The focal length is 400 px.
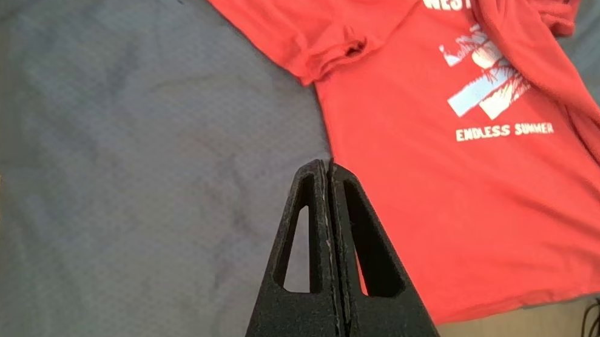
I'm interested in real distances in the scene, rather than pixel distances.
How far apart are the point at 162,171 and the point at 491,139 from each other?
1.093ft

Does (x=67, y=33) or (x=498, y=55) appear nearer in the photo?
(x=67, y=33)

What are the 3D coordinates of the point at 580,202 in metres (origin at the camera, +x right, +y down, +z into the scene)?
(0.318, 0.038, 0.453)

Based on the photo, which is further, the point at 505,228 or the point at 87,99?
the point at 505,228

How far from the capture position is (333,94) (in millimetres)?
382

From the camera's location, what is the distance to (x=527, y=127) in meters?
0.44

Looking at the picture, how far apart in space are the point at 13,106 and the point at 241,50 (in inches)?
7.88

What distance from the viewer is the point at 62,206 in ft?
1.03

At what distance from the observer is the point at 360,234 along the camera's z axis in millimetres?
105

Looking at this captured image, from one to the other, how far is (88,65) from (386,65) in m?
0.27

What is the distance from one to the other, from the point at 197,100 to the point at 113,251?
14.6cm

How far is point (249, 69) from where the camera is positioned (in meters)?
0.36

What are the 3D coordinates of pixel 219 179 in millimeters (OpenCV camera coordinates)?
(-71, 10, 346)

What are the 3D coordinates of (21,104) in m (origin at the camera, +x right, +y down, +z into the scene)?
(-0.233, -0.054, 0.325)

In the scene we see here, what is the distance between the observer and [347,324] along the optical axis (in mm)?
75

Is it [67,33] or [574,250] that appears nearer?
[67,33]

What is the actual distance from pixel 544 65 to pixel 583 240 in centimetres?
20.2

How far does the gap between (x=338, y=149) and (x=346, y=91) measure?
0.189 ft

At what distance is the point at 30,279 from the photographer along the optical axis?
31.3 cm

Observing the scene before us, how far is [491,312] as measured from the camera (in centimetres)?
42.3

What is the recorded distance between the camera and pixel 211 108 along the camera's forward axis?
34.9cm
